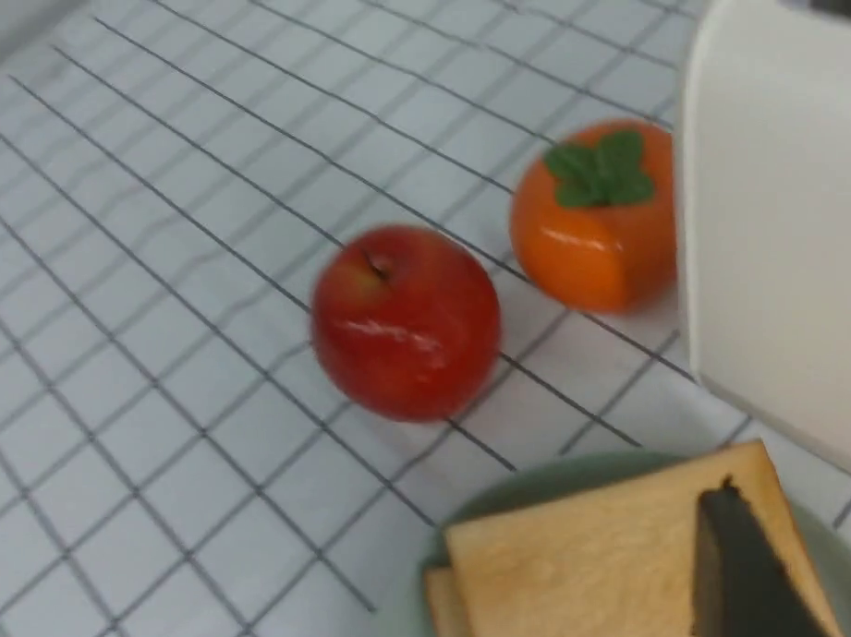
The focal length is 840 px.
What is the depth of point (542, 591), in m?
0.275
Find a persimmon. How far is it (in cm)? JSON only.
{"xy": [591, 229], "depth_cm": 34.9}
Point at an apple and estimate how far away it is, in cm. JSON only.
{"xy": [407, 301], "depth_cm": 33.5}
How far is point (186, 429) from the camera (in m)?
0.423
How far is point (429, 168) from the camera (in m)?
0.484
